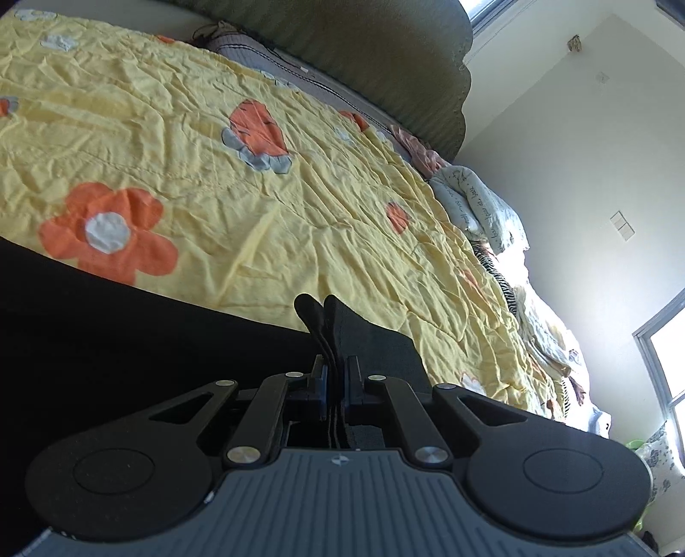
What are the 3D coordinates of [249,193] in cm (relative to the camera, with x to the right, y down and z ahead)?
(-8.5, -9.1, 29.2)

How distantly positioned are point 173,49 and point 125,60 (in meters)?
0.166

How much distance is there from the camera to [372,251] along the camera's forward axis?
0.370 metres

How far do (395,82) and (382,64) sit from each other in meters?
0.151

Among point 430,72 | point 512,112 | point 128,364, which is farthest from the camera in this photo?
point 512,112

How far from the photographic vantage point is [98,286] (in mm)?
136

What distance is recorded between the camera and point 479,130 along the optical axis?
197.2 centimetres

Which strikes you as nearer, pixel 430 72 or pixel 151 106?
pixel 151 106

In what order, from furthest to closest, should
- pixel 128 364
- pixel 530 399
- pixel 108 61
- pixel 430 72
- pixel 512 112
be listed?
pixel 512 112 > pixel 430 72 > pixel 530 399 > pixel 108 61 > pixel 128 364

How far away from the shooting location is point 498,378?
1.269ft

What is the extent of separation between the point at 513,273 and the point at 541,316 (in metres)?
0.186

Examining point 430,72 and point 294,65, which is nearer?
point 294,65

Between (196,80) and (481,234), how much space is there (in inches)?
33.85

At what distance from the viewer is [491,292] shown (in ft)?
2.166

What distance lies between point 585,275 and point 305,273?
6.404 ft

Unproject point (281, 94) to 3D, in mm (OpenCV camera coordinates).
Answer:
(-113, -387, 549)

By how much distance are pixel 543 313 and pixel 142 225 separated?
40.70 inches

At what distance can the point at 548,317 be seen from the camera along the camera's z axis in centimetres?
84.9

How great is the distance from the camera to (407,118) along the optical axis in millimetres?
1658

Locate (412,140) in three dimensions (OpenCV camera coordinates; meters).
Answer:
(0.352, -0.699, 1.383)

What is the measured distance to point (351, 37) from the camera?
44.01 inches

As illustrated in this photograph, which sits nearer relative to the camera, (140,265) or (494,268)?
(140,265)

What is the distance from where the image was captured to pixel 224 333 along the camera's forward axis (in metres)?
0.170
